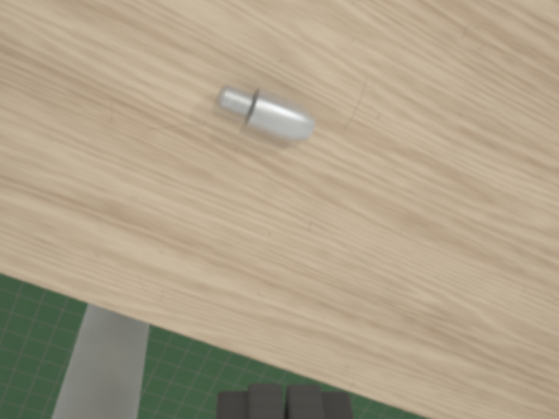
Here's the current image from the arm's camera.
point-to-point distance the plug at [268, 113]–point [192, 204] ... 5.7cm
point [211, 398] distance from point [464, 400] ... 91.9cm
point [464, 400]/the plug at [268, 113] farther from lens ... point [464, 400]
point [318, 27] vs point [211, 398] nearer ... point [318, 27]
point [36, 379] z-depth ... 110.0cm
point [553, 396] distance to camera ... 33.5cm
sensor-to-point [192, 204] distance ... 26.1cm
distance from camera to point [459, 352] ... 31.4cm
